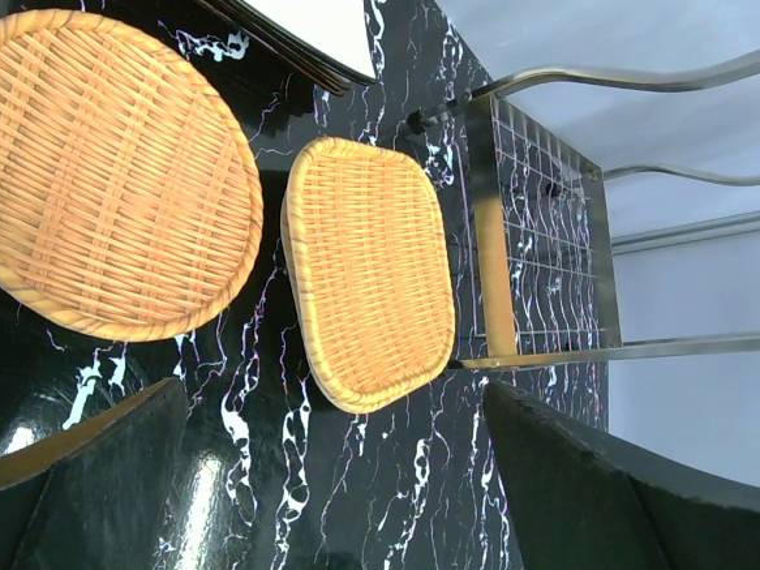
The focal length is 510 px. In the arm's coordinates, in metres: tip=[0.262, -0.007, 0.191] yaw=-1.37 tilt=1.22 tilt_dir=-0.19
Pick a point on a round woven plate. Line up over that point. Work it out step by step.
Round woven plate: at (95, 175)
Spot straight below the gripper: (93, 392)
Offset right in the image: about -0.019 m
Offset up in the image: about 0.111 m
Image right, in the arm's axes = (cos(yaw), sin(yaw)) = (cos(-1.37), sin(-1.37)) = (0.199, -0.980)
Image up, in the arm's axes = (-sin(yaw), cos(yaw)) = (0.980, 0.199)
Move = offset right * image right + offset up * image up = -0.019 * (0.199, -0.980) + 0.111 * (0.980, 0.199) = (0.105, 0.041) m
Target = tip + move = (0.262, -0.007) + (0.105, 0.041) = (0.367, 0.034) m
Distance to move = sqrt(0.105^2 + 0.041^2) = 0.113 m
Lined up before the move (within 0.02 m)? 0.113 >= 0.02, so no
